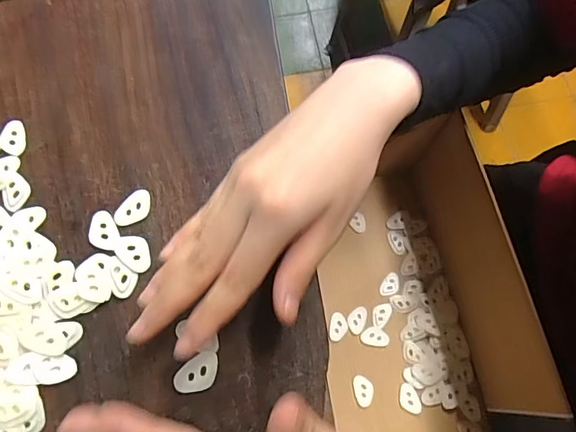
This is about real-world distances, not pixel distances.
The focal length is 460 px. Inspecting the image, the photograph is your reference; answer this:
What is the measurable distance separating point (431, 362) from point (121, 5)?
0.40 m

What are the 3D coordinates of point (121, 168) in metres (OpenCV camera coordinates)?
(-0.109, -0.031, 0.295)

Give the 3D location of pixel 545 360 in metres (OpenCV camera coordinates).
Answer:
(0.227, 0.127, 0.417)

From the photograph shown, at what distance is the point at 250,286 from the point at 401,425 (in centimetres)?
27.2

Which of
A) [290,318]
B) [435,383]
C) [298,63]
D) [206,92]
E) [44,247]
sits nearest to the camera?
[290,318]

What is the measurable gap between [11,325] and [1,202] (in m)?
0.08

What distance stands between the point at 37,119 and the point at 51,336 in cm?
14.9

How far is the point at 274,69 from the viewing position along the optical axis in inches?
12.43

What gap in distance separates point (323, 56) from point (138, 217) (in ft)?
3.53

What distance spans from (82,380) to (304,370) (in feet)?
0.40

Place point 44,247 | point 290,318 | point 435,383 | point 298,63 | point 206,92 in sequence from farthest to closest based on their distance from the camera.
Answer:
point 298,63 → point 435,383 → point 206,92 → point 44,247 → point 290,318

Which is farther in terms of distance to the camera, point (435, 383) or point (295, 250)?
point (435, 383)

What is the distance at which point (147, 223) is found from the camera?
282 mm

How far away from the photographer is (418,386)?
42.5cm

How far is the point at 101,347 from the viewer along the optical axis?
0.853 ft

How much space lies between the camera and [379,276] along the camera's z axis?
1.512 ft

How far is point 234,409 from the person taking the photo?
0.25 meters

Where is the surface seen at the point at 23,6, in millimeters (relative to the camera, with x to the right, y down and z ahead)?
(-200, -159, 336)

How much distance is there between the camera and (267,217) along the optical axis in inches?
8.65

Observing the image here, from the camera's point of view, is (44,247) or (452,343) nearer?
(44,247)

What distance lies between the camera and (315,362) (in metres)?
0.26

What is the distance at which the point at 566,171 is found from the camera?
0.47 m

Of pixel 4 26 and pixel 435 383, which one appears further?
pixel 435 383
